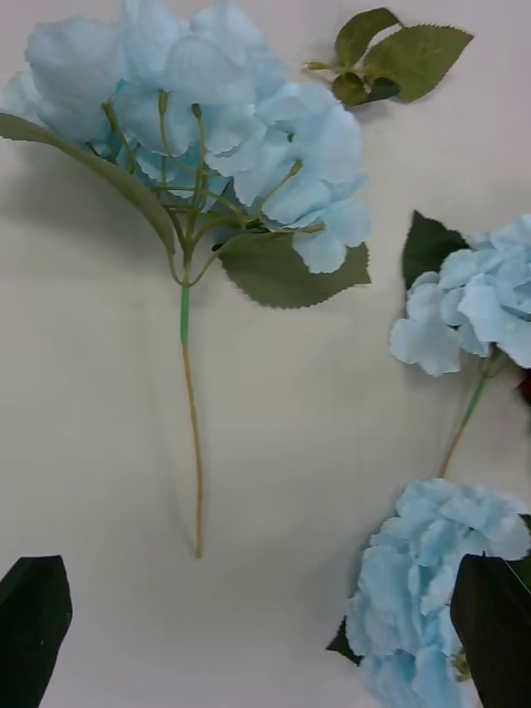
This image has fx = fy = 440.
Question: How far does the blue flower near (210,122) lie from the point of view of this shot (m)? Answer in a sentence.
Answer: The blue flower near (210,122) lies at roughly 0.185 metres from the camera.

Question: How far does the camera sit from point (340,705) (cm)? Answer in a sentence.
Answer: The z-distance from the camera to point (340,705) is 33.3 centimetres.

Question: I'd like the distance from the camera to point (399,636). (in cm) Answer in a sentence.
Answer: Point (399,636) has a depth from the camera of 27.9 centimetres.

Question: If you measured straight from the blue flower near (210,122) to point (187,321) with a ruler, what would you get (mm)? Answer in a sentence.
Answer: The 3D distance between the blue flower near (210,122) and point (187,321) comes to 113 millimetres.

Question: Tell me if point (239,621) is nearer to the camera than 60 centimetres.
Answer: yep

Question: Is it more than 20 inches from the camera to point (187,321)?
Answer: nope

